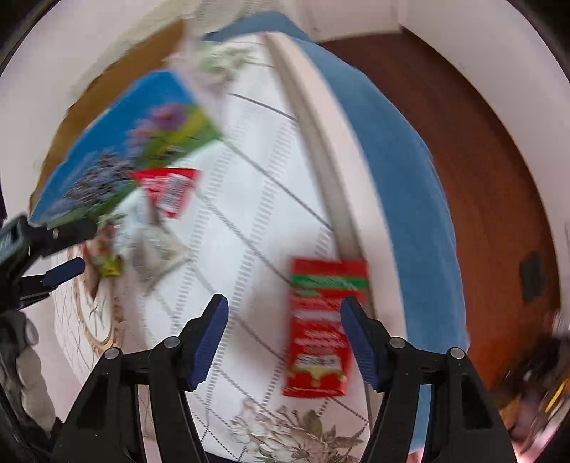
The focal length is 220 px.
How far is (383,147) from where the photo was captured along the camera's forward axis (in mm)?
165

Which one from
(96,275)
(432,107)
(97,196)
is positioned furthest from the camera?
(432,107)

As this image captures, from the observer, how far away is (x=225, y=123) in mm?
213

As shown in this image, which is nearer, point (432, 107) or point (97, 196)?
point (97, 196)

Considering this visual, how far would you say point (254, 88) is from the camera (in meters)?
0.21

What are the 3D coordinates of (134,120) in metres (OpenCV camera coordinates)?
(-0.130, -0.106, 0.140)

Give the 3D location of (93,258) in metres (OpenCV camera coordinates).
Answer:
(-0.284, 0.026, 0.240)

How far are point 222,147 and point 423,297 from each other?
25.1 centimetres

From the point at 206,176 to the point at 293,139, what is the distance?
3.68 inches

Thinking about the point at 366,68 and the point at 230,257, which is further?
the point at 366,68

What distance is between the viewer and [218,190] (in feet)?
0.66

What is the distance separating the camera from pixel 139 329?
0.22 metres

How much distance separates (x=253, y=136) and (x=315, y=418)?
0.29 meters

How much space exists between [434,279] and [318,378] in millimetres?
144

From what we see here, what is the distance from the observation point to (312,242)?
17.8cm

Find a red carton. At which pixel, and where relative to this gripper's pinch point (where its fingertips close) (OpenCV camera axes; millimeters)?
(321, 331), offset (31, 39, 42)

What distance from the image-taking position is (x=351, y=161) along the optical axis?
0.543 feet

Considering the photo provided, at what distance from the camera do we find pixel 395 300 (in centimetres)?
16.0
